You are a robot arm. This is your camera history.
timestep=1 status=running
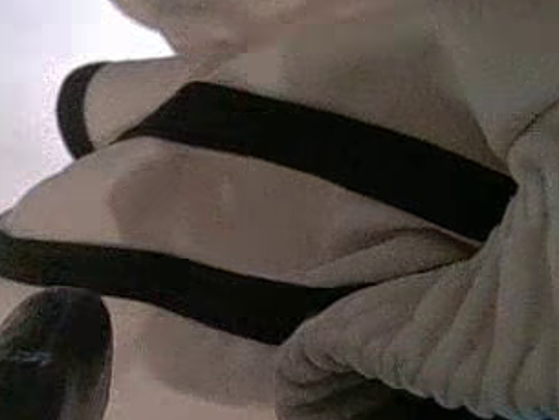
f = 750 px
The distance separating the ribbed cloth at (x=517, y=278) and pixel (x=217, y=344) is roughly 66 millimeters.
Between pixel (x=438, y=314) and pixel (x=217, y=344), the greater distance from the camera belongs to pixel (x=217, y=344).
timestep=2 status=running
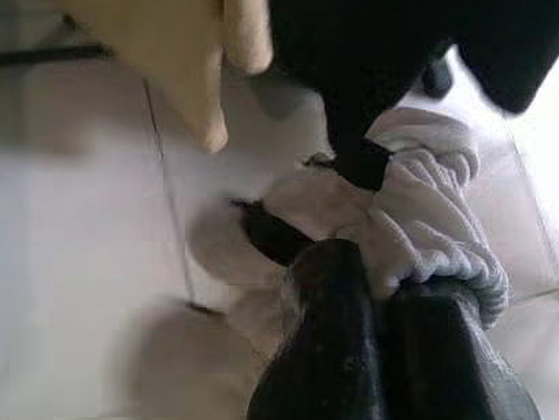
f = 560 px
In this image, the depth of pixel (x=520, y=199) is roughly 888 millimeters.
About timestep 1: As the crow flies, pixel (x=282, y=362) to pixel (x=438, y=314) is 18 millimeters.
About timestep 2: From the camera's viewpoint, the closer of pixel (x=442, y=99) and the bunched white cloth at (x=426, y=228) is the bunched white cloth at (x=426, y=228).
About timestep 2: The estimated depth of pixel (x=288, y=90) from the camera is 885 millimeters.
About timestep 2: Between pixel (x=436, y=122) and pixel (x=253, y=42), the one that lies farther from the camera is pixel (x=253, y=42).
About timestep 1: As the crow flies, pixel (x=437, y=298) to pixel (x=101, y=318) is 44 millimeters.
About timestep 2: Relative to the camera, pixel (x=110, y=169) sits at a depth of 837 millimeters.
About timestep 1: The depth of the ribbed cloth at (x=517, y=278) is 71 millimeters.
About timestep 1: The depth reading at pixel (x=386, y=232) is 108 millimeters.
